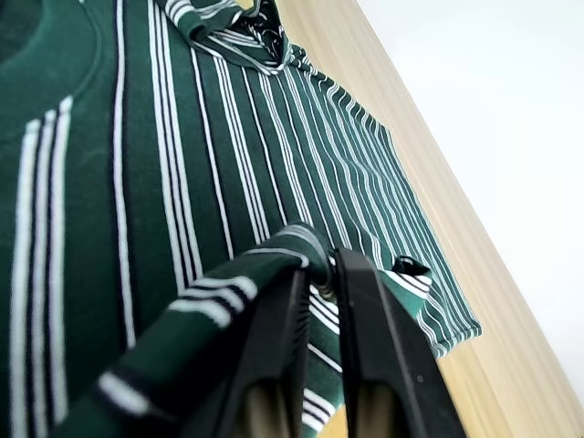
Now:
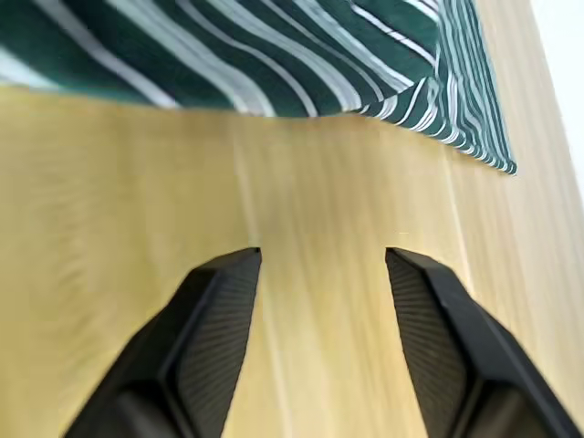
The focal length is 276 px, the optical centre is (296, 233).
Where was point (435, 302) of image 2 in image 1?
on the gripper
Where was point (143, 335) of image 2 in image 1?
on the gripper
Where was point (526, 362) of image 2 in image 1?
on the gripper
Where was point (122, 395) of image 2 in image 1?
on the gripper
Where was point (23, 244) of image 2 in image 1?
out of view
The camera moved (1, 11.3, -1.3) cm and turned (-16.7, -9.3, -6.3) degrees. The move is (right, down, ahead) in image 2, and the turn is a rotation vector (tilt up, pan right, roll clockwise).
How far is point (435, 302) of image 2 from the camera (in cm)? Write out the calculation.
Same point in image 1: it moves with the camera, so can't triangulate
Estimated depth ≈ 6.5 cm
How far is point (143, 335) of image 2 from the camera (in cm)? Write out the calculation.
Same point in image 1: it moves with the camera, so can't triangulate
Estimated depth ≈ 5.9 cm
